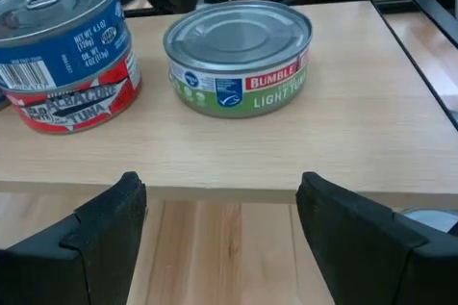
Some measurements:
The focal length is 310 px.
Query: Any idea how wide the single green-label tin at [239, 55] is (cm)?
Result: 7.5 cm
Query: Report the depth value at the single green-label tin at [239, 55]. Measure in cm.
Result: 16.2 cm
